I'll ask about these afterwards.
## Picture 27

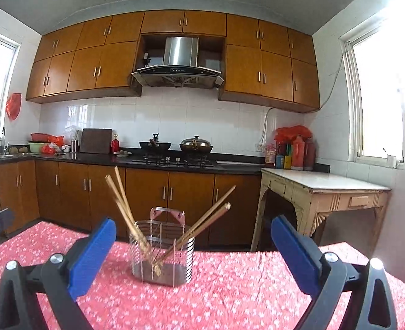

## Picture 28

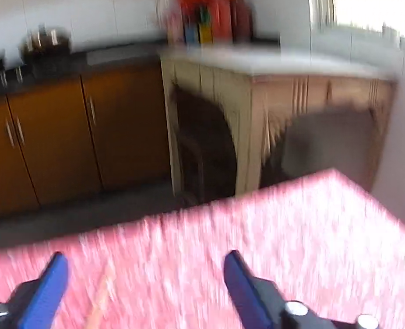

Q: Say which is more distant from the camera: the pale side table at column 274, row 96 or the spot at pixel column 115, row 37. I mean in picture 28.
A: The spot at pixel column 115, row 37.
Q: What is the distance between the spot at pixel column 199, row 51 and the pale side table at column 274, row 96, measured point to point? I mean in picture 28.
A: ~21.2 inches.
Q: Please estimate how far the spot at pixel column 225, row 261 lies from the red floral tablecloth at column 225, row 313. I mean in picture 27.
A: ~7.8 inches.
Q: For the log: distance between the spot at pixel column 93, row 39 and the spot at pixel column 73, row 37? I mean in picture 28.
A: ~5.6 inches.
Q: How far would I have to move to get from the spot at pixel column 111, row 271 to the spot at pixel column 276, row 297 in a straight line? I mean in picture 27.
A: ~16.0 inches.
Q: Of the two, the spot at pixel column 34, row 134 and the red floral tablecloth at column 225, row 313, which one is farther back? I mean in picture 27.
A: The spot at pixel column 34, row 134.
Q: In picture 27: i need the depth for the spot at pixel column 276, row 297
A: ~13.4 inches.
